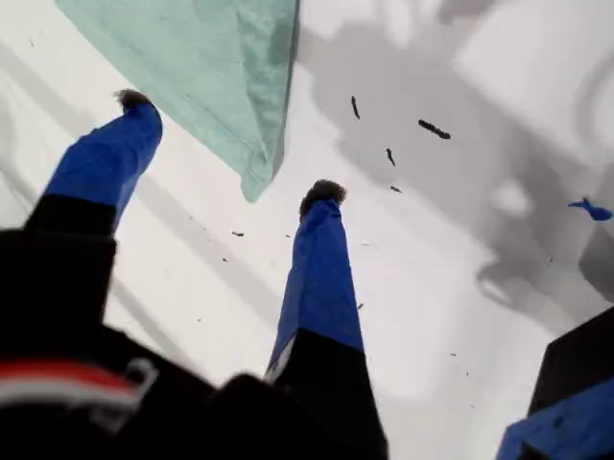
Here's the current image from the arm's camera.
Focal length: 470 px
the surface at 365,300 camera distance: 26 centimeters
